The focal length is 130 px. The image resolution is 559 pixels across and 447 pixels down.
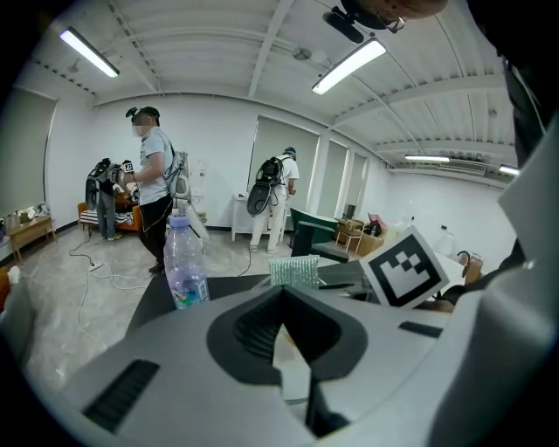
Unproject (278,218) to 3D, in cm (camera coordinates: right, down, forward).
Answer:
(-5.1, -4.9, 194.1)

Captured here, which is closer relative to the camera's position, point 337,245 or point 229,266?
point 229,266

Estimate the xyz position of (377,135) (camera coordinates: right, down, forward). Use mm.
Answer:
(2525, -2273, 2623)

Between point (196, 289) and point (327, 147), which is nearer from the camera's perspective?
point (196, 289)

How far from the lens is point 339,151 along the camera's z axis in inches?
122.91

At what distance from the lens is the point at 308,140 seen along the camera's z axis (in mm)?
2858

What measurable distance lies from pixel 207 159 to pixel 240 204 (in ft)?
3.693

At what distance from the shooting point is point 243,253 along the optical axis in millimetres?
1923

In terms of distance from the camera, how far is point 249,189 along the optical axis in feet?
8.754

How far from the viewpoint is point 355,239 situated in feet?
8.505

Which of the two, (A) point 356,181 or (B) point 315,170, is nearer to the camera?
(B) point 315,170

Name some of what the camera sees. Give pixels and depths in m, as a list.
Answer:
- bottle (184, 271): 0.178 m

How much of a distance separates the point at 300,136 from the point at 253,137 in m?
1.137

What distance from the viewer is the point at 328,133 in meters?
2.824

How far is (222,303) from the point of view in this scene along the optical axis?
6.9 cm

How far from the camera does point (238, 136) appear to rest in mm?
2239

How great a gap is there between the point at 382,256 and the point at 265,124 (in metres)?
3.172

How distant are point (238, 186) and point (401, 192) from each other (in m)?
5.099
